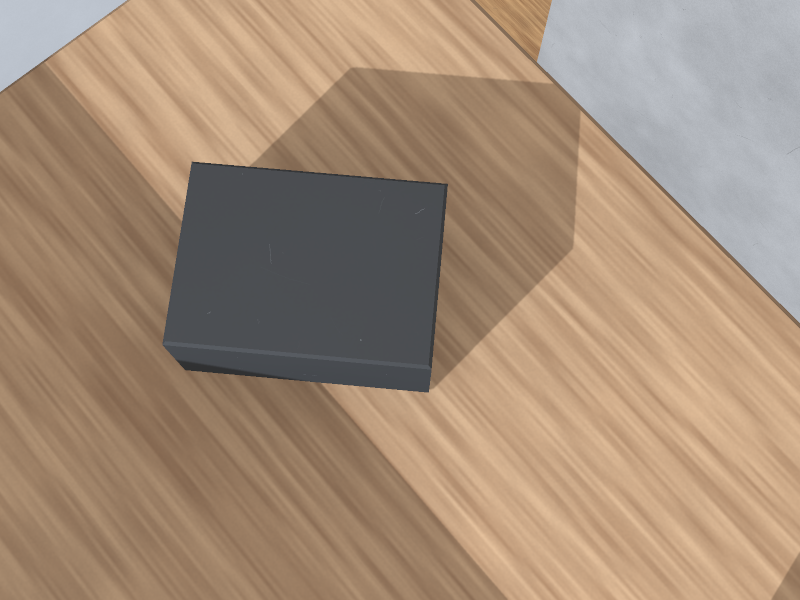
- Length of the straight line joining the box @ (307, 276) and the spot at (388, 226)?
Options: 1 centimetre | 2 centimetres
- 2 centimetres
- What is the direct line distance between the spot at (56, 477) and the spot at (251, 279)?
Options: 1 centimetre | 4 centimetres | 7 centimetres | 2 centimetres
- 7 centimetres
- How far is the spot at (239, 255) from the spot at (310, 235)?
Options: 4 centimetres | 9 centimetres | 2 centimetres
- 2 centimetres
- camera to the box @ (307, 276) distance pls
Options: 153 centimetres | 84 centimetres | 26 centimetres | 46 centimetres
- 26 centimetres
